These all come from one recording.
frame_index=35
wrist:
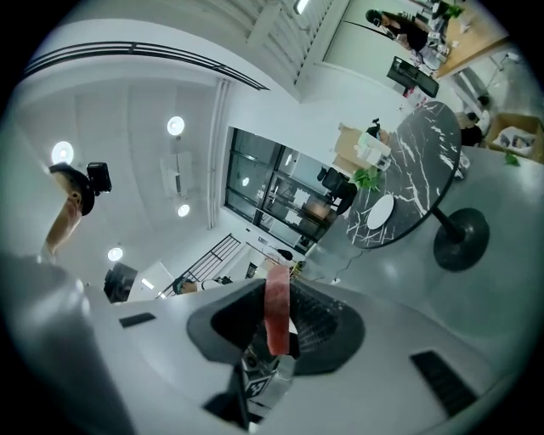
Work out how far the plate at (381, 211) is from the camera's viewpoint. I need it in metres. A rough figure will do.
approximately 0.4 m
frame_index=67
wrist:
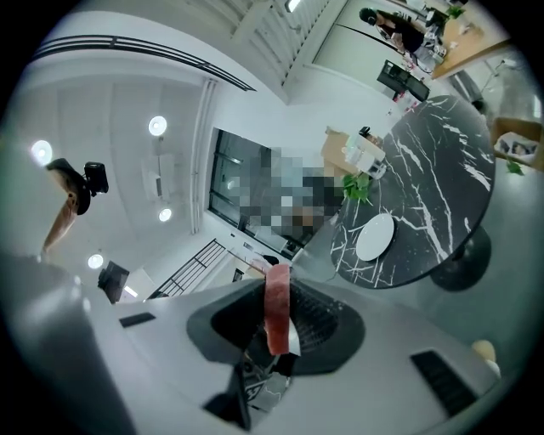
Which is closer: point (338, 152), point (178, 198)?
point (338, 152)
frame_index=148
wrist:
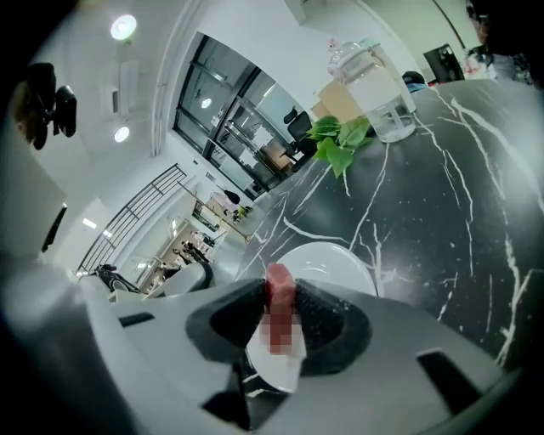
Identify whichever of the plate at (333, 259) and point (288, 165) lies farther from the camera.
point (288, 165)
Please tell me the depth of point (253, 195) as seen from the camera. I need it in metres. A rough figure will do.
approximately 5.0 m
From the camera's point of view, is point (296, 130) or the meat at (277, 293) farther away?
point (296, 130)
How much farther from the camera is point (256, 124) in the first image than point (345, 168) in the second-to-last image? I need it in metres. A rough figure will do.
0.7 m
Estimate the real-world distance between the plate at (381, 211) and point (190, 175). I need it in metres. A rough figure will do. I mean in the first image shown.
approximately 5.4 m
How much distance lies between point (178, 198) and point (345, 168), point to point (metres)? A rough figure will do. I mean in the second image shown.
approximately 6.0 m
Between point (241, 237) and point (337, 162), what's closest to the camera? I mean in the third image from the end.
point (337, 162)
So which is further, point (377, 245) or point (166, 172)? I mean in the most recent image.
point (166, 172)
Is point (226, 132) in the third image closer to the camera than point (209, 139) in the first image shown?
yes
